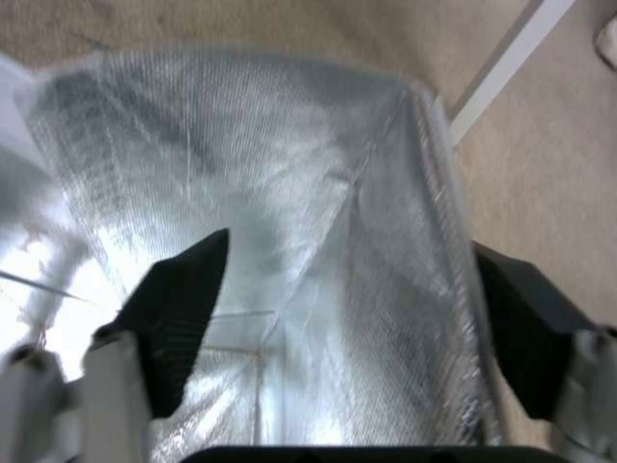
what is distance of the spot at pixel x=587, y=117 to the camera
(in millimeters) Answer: 799 mm, roughly.
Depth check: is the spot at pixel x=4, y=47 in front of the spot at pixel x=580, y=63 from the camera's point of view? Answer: Yes.
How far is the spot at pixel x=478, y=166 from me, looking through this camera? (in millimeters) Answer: Roughly 569 mm.
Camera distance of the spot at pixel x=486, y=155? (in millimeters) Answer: Roughly 589 mm.
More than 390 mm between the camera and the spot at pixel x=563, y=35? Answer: Yes.
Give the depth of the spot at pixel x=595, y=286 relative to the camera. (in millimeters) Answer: The spot at pixel x=595, y=286 sits about 541 mm away.
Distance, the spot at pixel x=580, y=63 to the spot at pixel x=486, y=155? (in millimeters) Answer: They're about 624 mm apart.
